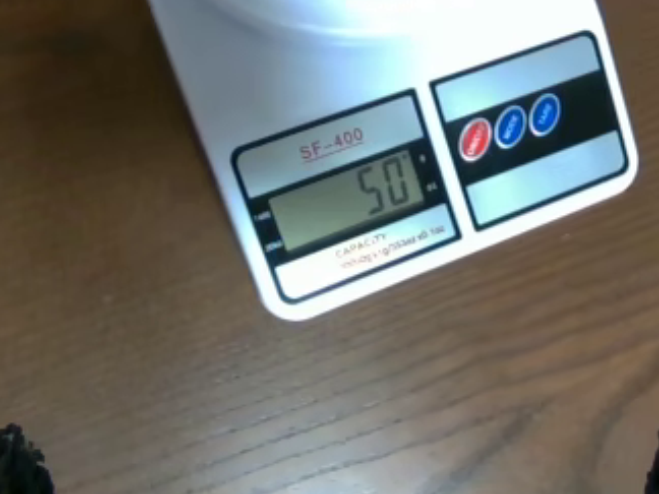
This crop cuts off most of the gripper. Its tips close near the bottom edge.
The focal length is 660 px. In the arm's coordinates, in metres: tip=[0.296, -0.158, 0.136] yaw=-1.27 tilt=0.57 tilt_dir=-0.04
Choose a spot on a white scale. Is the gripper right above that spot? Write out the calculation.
White scale: pixel (411, 120)
Going straight down, the gripper lands at: (265, 369)
Error right in the picture ≈ 0.047 m
Error up in the picture ≈ 0.087 m
Picture right, in the arm's axes = (cos(yaw), sin(yaw)) = (cos(-1.27), sin(-1.27)) = (0.296, -0.955)
Picture up, in the arm's axes = (-sin(yaw), cos(yaw)) = (0.955, 0.296)
Move = error right × picture right + error up × picture up = 0.047 × (0.296, -0.955) + 0.087 × (0.955, 0.296) = (0.097, -0.019) m
Target = tip + move = (0.296, -0.158) + (0.097, -0.019) = (0.393, -0.177) m
Distance to move = √(0.097² + (-0.019)²) = 0.099 m
Lined up (within 0.02 m)? 0.099 ≥ 0.02, so no
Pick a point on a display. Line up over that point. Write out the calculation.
Display: pixel (361, 194)
Going straight down, the gripper lands at: (265, 369)
Error right in the picture ≈ 0.030 m
Error up in the picture ≈ 0.061 m
Picture right, in the arm's axes = (cos(yaw), sin(yaw)) = (cos(-1.27), sin(-1.27)) = (0.296, -0.955)
Picture up, in the arm's axes = (-sin(yaw), cos(yaw)) = (0.955, 0.296)
Move = error right × picture right + error up × picture up = 0.030 × (0.296, -0.955) + 0.061 × (0.955, 0.296) = (0.067, -0.011) m
Target = tip + move = (0.296, -0.158) + (0.067, -0.011) = (0.363, -0.169) m
Distance to move = √(0.067² + (-0.011)²) = 0.068 m
Lined up before moving (within 0.02 m)? 0.068 ≥ 0.02, so no
